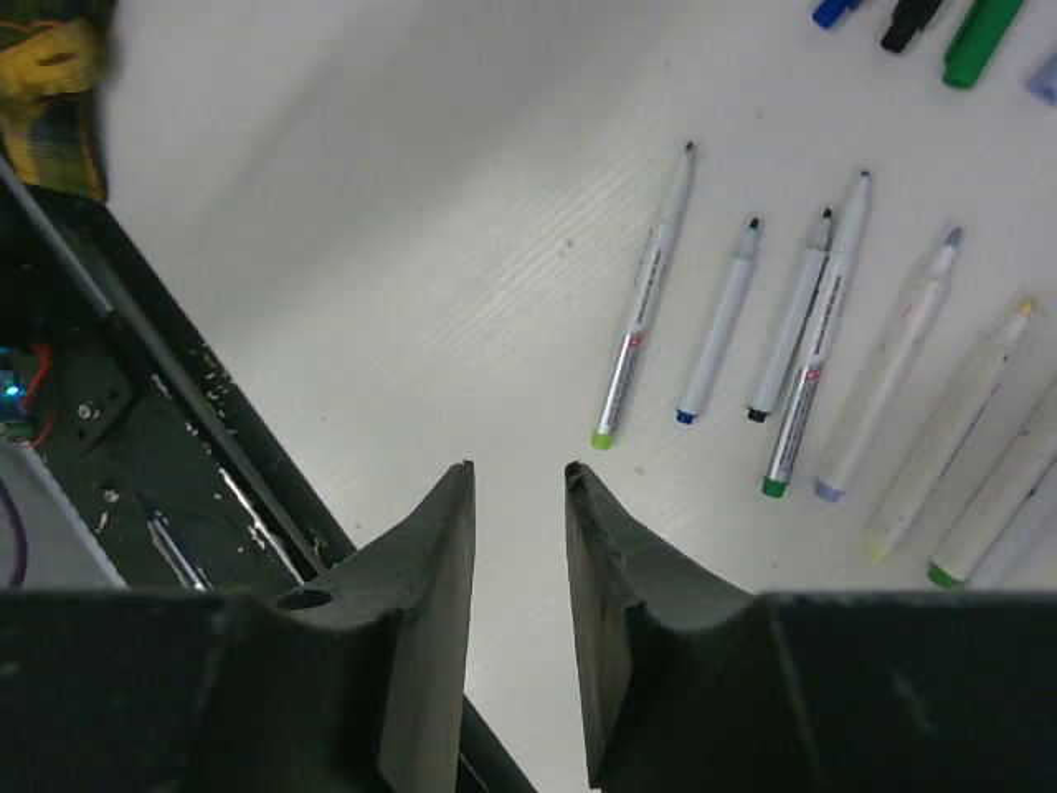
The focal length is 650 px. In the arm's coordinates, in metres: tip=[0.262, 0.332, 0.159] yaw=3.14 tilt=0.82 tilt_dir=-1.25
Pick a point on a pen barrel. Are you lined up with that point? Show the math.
Pen barrel: at (1029, 455)
Going straight down, the gripper lands at: (627, 400)
Error right in the image ~ 0.149 m
Error up in the image ~ -0.015 m
Image right, in the arm's axes = (cos(yaw), sin(yaw)) = (cos(3.14), sin(3.14)) = (-1.000, 0.002)
Image up, in the arm's axes = (-sin(yaw), cos(yaw)) = (-0.002, -1.000)
Move = error right * image right + error up * image up = 0.149 * (-1.000, 0.002) + (-0.015) * (-0.002, -1.000) = (-0.149, 0.015) m
Target = tip + move = (0.262, 0.332) + (-0.149, 0.015) = (0.113, 0.347) m
Distance to move = sqrt((-0.149)**2 + 0.015**2) = 0.150 m
Lined up (within 0.02 m)? 0.150 >= 0.02, so no
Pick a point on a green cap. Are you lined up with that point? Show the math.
Green cap: at (772, 488)
Going straight down, the gripper lands at: (627, 400)
Error right in the image ~ 0.060 m
Error up in the image ~ -0.034 m
Image right, in the arm's axes = (cos(yaw), sin(yaw)) = (cos(3.14), sin(3.14)) = (-1.000, 0.002)
Image up, in the arm's axes = (-sin(yaw), cos(yaw)) = (-0.002, -1.000)
Move = error right * image right + error up * image up = 0.060 * (-1.000, 0.002) + (-0.034) * (-0.002, -1.000) = (-0.060, 0.034) m
Target = tip + move = (0.262, 0.332) + (-0.060, 0.034) = (0.202, 0.366) m
Distance to move = sqrt((-0.060)**2 + 0.034**2) = 0.069 m
Lined up (within 0.02 m)? 0.069 >= 0.02, so no
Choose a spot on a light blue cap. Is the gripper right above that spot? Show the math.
Light blue cap: at (823, 491)
Going straight down, the gripper lands at: (627, 400)
Error right in the image ~ 0.080 m
Error up in the image ~ -0.034 m
Image right, in the arm's axes = (cos(yaw), sin(yaw)) = (cos(3.14), sin(3.14)) = (-1.000, 0.002)
Image up, in the arm's axes = (-sin(yaw), cos(yaw)) = (-0.002, -1.000)
Move = error right * image right + error up * image up = 0.080 * (-1.000, 0.002) + (-0.034) * (-0.002, -1.000) = (-0.080, 0.034) m
Target = tip + move = (0.262, 0.332) + (-0.080, 0.034) = (0.182, 0.366) m
Distance to move = sqrt((-0.080)**2 + 0.034**2) = 0.087 m
Lined up (within 0.02 m)? 0.087 >= 0.02, so no
